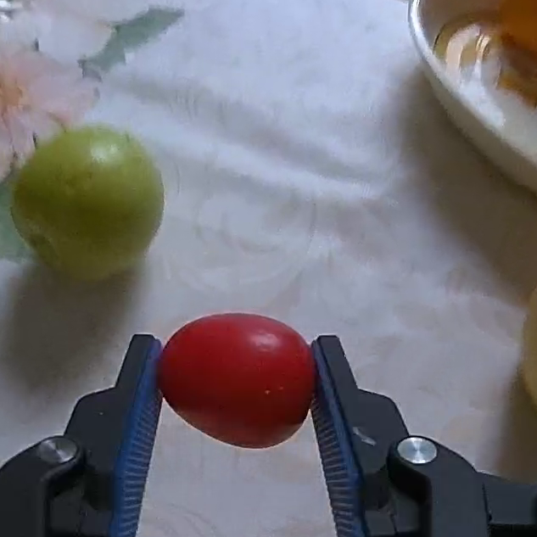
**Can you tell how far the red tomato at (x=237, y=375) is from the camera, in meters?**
0.099 meters.

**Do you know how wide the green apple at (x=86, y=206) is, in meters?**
0.051 meters.

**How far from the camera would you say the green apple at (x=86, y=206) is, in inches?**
6.3 inches.

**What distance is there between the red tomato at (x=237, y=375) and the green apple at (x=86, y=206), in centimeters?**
8.5 centimeters.

